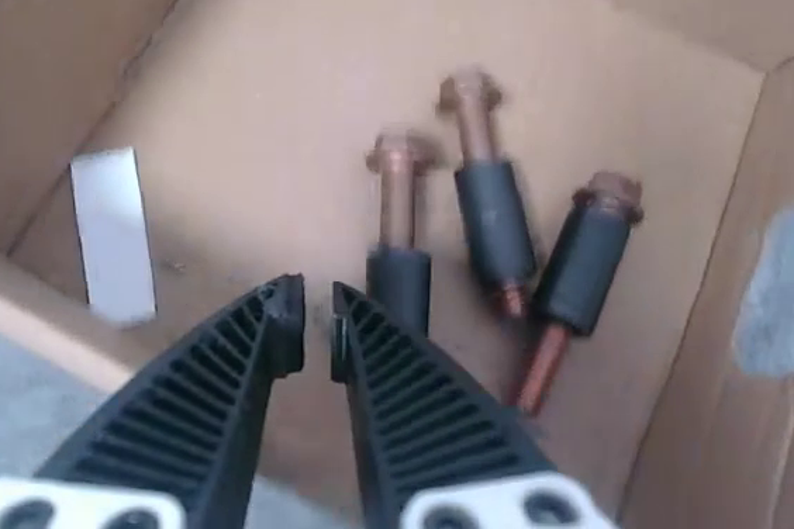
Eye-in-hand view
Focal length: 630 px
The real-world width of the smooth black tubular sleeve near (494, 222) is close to 0.7in.
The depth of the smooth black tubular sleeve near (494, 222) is 7.0in.
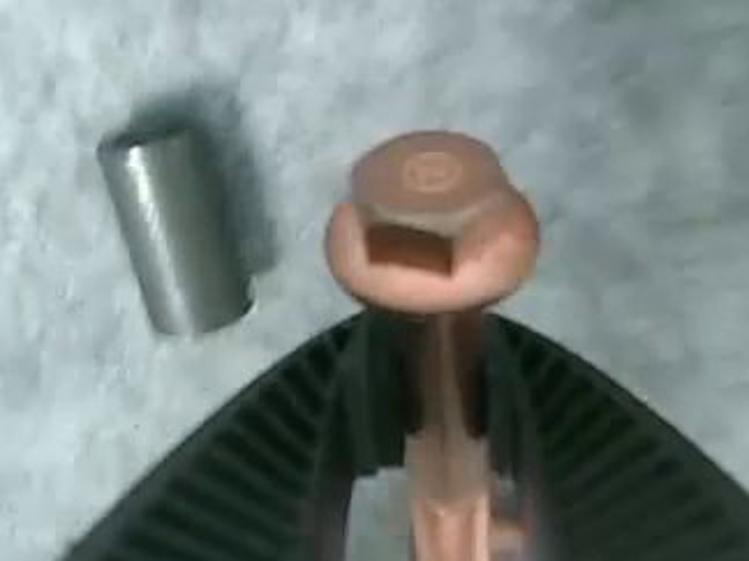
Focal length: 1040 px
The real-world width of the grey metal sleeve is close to 0.7in.
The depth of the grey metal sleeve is 6.5in.
